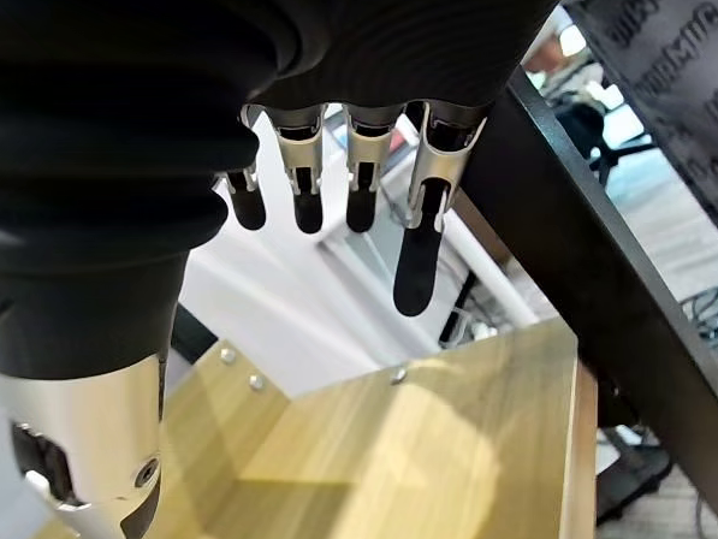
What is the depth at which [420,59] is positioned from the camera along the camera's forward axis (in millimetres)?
77

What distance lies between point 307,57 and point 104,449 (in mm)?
79

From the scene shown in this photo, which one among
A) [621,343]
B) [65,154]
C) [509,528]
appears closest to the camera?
[65,154]

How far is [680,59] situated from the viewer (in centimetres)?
20.5

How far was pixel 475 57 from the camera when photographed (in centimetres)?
7.8

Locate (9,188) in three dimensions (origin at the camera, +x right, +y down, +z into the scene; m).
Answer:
(-0.043, -0.010, 0.046)

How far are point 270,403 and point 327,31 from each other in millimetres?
480

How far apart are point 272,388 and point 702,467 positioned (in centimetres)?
41.8

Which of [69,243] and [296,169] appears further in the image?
[296,169]

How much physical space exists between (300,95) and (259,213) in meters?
0.10

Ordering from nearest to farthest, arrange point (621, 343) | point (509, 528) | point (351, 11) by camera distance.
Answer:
1. point (351, 11)
2. point (509, 528)
3. point (621, 343)

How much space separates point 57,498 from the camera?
0.07 metres

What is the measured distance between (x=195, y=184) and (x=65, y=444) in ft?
0.17

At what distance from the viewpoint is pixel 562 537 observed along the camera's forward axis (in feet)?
0.44

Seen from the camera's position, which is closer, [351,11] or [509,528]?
[351,11]

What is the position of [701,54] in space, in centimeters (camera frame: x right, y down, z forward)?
(16.8, -10.5, 19.7)

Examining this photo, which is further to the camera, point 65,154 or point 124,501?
point 124,501

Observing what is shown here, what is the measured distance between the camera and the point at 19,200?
46 mm

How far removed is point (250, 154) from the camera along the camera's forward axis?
66 millimetres

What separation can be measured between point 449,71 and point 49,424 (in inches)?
3.86

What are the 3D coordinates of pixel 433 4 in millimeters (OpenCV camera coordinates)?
(12, -43, 66)

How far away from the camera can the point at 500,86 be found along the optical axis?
0.09 metres

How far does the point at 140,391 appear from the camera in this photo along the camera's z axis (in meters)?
0.07
